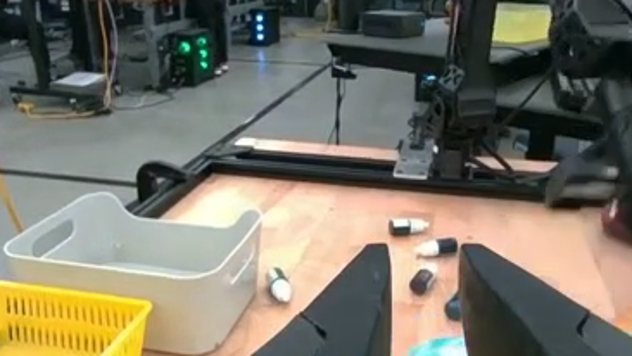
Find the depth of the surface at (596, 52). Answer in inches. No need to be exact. 19 inches
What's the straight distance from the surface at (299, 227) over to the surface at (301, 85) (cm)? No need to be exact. 445 centimeters
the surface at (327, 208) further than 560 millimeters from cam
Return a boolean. true
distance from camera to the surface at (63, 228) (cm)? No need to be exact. 56 centimeters
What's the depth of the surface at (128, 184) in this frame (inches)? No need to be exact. 121 inches
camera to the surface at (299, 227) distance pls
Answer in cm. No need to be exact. 71 centimeters
